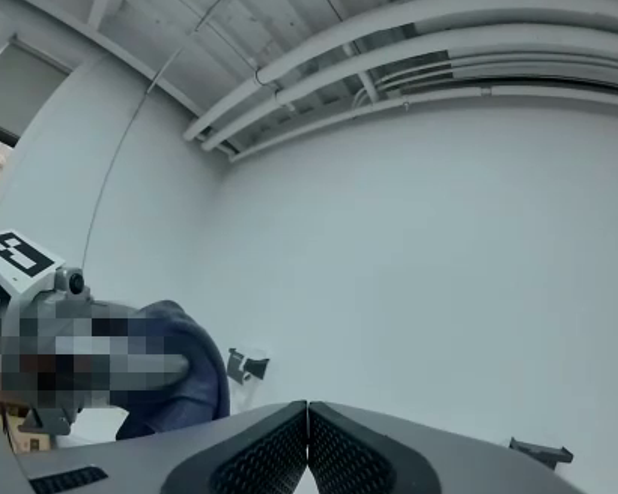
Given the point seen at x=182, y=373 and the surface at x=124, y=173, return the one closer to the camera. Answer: The point seen at x=182, y=373.
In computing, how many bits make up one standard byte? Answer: Eight bits
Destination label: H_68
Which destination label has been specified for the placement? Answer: H_68
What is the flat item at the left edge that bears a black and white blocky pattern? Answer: It appears to be a printed visual marker card.
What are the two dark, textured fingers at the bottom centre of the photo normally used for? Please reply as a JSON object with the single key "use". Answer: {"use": "gripping and holding objects"}
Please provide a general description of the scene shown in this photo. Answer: The photo shows an indoor space with large, plain, pale walls and an exposed ceiling along which several pipes run. The dark, textured fingers of a gripper meet at the bottom centre. At the left are a pixelated area, a dark blue object and a card bearing a black and white pattern.
